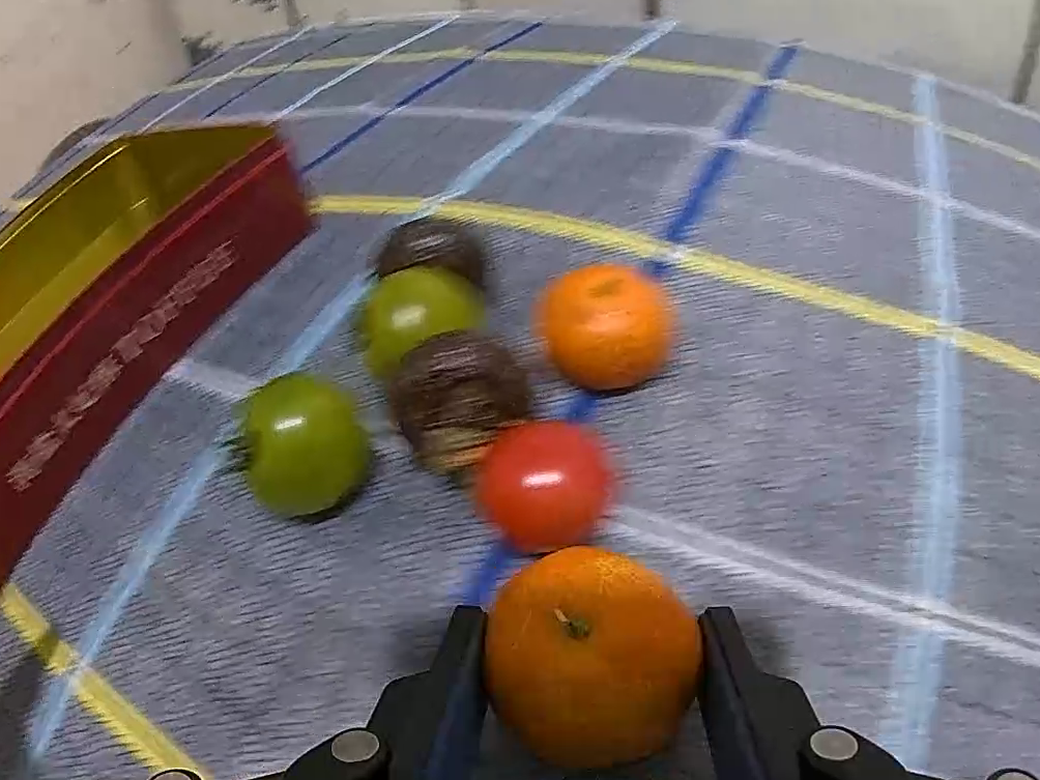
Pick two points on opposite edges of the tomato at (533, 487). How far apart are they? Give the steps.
Actual span: about 3.0 cm
Edge pixels: (475, 487), (612, 487)
Span in the image = 612 - 475 = 137 px
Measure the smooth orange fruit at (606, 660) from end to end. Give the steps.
Actual span: about 3.6 cm
Edge pixels: (485, 649), (699, 669)
Span in the image = sqrt((699 - 485)^2 + (669 - 649)^2) = 215 px
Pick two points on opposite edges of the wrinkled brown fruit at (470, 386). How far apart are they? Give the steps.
Actual span: about 3.3 cm
Edge pixels: (402, 435), (514, 356)
Span in the image = sqrt((514 - 402)^2 + (435 - 356)^2) = 137 px
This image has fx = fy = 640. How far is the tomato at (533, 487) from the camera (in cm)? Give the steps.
Depth = focal length * actual span / span in the image = 640 * 3.0 / 137 = 14.0 cm
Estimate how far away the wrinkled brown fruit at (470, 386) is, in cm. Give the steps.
Depth = focal length * actual span / span in the image = 640 * 3.3 / 137 = 15.4 cm
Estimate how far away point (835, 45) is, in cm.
63.9
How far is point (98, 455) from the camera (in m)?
0.18
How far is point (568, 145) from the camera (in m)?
0.28
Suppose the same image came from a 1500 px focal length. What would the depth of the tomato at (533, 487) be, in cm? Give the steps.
Depth = focal length * actual span / span in the image = 1500 * 3.0 / 137 = 32.8 cm
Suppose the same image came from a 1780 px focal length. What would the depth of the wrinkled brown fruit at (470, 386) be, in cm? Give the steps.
Depth = focal length * actual span / span in the image = 1780 * 3.3 / 137 = 42.9 cm
